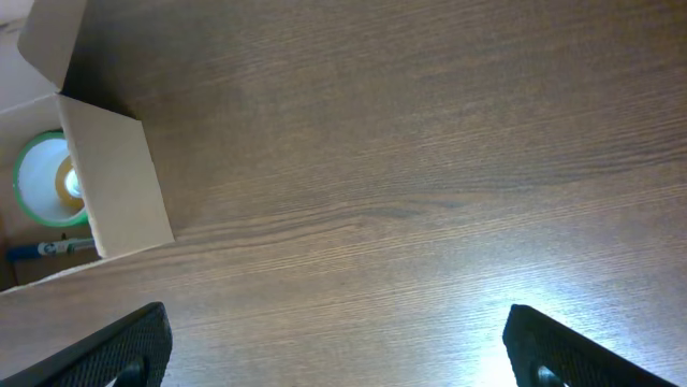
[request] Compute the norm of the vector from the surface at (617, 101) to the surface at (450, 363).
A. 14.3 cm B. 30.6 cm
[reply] B
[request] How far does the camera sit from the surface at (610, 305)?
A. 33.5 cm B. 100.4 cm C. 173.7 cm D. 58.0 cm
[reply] A
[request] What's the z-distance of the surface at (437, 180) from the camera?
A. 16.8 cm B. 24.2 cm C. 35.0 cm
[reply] C
